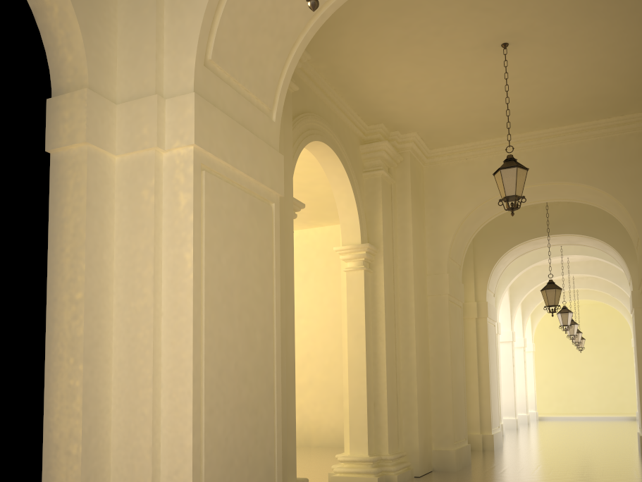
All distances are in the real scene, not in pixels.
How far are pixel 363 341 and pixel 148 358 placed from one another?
6551 millimetres

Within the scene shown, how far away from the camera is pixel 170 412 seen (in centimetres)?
465

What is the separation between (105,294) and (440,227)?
9.08 meters

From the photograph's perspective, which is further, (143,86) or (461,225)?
(461,225)

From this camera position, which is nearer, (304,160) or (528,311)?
(304,160)

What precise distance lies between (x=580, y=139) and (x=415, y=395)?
5.82 metres

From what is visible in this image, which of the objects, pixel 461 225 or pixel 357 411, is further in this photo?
pixel 461 225

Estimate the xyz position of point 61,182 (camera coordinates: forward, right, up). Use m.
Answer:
(5.06, -2.05, 0.45)

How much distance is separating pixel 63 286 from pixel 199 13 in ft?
7.99

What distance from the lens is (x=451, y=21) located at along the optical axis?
8.87 m

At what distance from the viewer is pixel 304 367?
729 inches

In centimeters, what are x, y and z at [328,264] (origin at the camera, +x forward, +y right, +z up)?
(1891, 22, -72)

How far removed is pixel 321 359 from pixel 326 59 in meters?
10.6

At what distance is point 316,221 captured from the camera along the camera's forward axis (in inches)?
736

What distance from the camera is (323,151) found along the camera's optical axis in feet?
34.5

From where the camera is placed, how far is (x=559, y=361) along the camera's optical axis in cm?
3578

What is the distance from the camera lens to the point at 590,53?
31.8 feet

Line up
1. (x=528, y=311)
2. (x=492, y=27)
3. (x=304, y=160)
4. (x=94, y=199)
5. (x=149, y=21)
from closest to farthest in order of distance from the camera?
(x=94, y=199)
(x=149, y=21)
(x=492, y=27)
(x=304, y=160)
(x=528, y=311)

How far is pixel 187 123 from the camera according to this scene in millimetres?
5103

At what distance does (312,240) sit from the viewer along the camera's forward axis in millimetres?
19310

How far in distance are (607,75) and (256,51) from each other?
6.82m

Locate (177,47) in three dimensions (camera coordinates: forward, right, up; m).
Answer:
(5.35, -1.17, 1.55)

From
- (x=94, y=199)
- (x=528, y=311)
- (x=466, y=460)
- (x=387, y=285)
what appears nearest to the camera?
(x=94, y=199)
